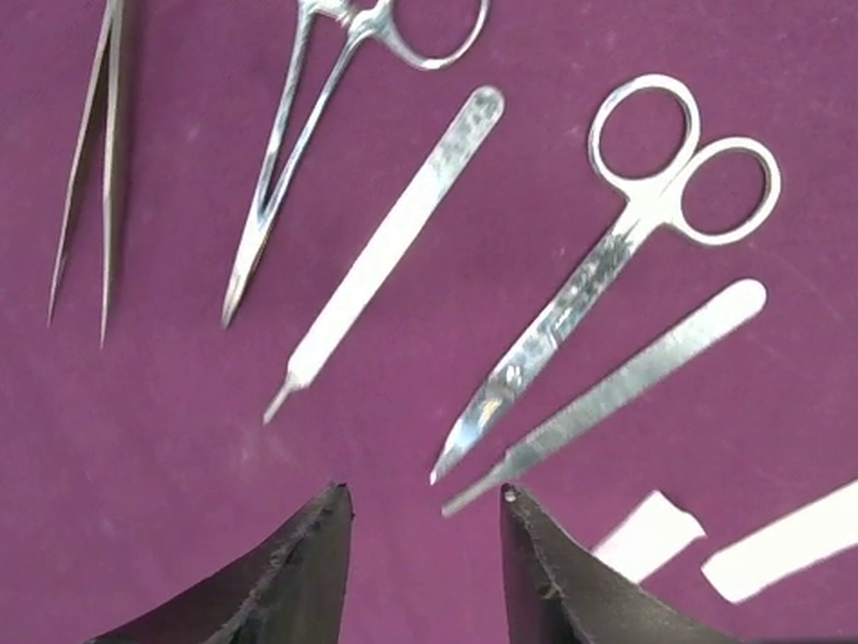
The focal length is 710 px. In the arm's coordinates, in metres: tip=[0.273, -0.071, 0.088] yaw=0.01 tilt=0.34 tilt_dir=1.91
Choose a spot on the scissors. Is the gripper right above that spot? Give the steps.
Scissors: pixel (368, 24)
Where the gripper would land: (463, 341)
Error right in the picture: about -0.023 m
Error up in the picture: about 0.084 m
Picture right, in the arm's axes = (cos(yaw), sin(yaw)) = (cos(0.01), sin(0.01)) = (1.000, 0.010)
Picture up, in the arm's axes = (-sin(yaw), cos(yaw)) = (-0.010, 1.000)
Move = error right * picture right + error up * picture up = -0.023 * (1.000, 0.010) + 0.084 * (-0.010, 1.000) = (-0.024, 0.084) m
Goal = tip + move = (0.273, -0.071) + (-0.024, 0.084) = (0.249, 0.013) m
Distance to move = sqrt((-0.024)^2 + 0.084^2) = 0.087 m
Lined up (within 0.02 m)? 0.087 >= 0.02, so no
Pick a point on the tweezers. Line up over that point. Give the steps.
Tweezers: pixel (105, 98)
Where the gripper would land: (463, 341)
Error right in the picture: about -0.094 m
Error up in the picture: about 0.066 m
Picture right, in the arm's axes = (cos(yaw), sin(yaw)) = (cos(0.01), sin(0.01)) = (1.000, 0.010)
Picture up, in the arm's axes = (-sin(yaw), cos(yaw)) = (-0.010, 1.000)
Move = error right * picture right + error up * picture up = -0.094 * (1.000, 0.010) + 0.066 * (-0.010, 1.000) = (-0.095, 0.065) m
Goal = tip + move = (0.273, -0.071) + (-0.095, 0.065) = (0.178, -0.006) m
Distance to move = sqrt((-0.095)^2 + 0.065^2) = 0.115 m
Lined up already (within 0.02 m)? 0.115 >= 0.02, so no
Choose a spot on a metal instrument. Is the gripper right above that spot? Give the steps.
Metal instrument: pixel (737, 304)
Where the gripper would land: (463, 341)
Error right in the picture: about 0.076 m
Error up in the picture: about 0.016 m
Picture right, in the arm's axes = (cos(yaw), sin(yaw)) = (cos(0.01), sin(0.01)) = (1.000, 0.010)
Picture up, in the arm's axes = (-sin(yaw), cos(yaw)) = (-0.010, 1.000)
Move = error right * picture right + error up * picture up = 0.076 * (1.000, 0.010) + 0.016 * (-0.010, 1.000) = (0.076, 0.017) m
Goal = tip + move = (0.273, -0.071) + (0.076, 0.017) = (0.349, -0.054) m
Distance to move = sqrt(0.076^2 + 0.017^2) = 0.078 m
Lined up (within 0.02 m)? 0.078 >= 0.02, so no
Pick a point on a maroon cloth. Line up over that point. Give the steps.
Maroon cloth: pixel (62, 482)
Where the gripper would land: (463, 341)
Error right in the picture: about -0.146 m
Error up in the picture: about -0.067 m
Picture right, in the arm's axes = (cos(yaw), sin(yaw)) = (cos(0.01), sin(0.01)) = (1.000, 0.010)
Picture up, in the arm's axes = (-sin(yaw), cos(yaw)) = (-0.010, 1.000)
Move = error right * picture right + error up * picture up = -0.146 * (1.000, 0.010) + (-0.067) * (-0.010, 1.000) = (-0.145, -0.068) m
Goal = tip + move = (0.273, -0.071) + (-0.145, -0.068) = (0.128, -0.139) m
Distance to move = sqrt((-0.145)^2 + (-0.068)^2) = 0.160 m
Lined up already (within 0.02 m)? 0.160 >= 0.02, so no
